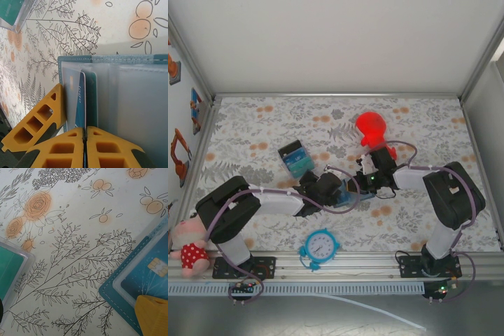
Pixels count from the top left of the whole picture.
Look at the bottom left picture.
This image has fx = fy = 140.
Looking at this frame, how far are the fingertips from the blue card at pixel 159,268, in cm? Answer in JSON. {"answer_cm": 7.0}
